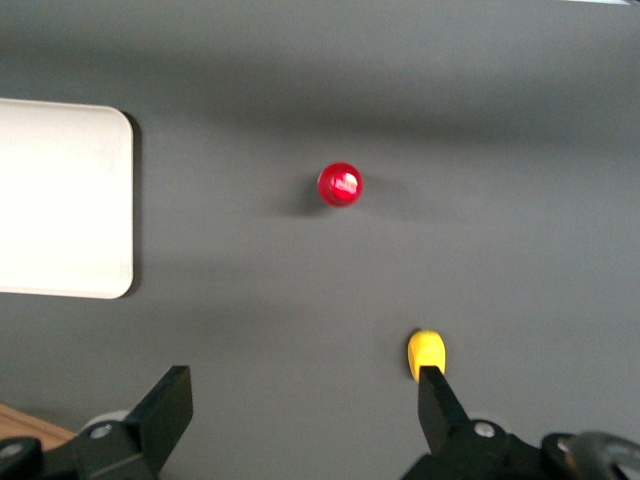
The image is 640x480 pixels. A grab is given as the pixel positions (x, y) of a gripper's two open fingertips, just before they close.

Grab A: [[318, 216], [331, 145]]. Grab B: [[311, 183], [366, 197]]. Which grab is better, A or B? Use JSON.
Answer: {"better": "B", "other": "slips"}

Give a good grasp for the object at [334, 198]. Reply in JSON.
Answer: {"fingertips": [[338, 216], [341, 152]]}

